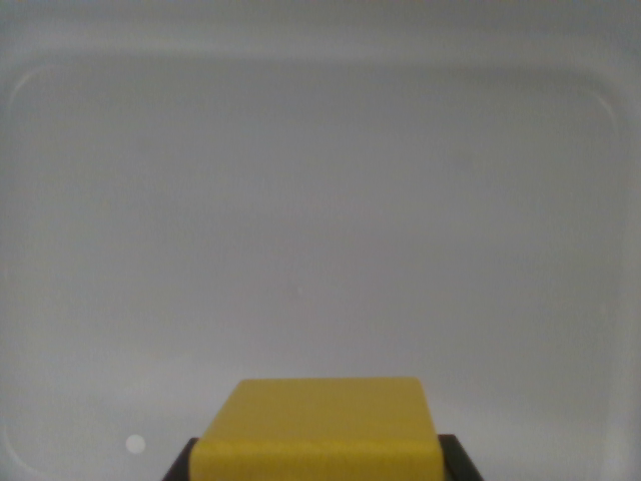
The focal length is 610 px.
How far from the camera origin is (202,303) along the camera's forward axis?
488mm

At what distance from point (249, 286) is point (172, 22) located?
21.1 cm

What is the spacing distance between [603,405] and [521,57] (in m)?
0.27

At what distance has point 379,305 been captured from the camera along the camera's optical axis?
0.48 m

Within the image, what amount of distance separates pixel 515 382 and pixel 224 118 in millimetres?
303

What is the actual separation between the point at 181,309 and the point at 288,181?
133 mm

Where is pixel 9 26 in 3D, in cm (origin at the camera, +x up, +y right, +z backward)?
(17.2, -24.6, -48.1)

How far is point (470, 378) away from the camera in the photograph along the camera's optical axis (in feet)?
1.56

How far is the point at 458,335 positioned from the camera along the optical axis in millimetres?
475

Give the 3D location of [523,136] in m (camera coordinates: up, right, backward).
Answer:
(0.083, 0.149, -0.461)

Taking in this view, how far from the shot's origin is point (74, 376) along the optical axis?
50.0 cm

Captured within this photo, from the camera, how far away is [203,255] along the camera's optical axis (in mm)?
485

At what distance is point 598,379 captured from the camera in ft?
1.54

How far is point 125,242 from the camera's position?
19.27 inches

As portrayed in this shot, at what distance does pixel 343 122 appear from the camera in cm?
47.0

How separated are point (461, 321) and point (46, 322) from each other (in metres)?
0.33

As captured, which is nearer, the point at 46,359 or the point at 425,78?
the point at 425,78

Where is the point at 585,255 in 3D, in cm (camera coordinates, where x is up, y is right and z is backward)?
(-0.6, 19.6, -46.4)

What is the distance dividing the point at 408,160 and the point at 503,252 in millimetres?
100

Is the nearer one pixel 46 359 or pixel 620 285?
pixel 620 285
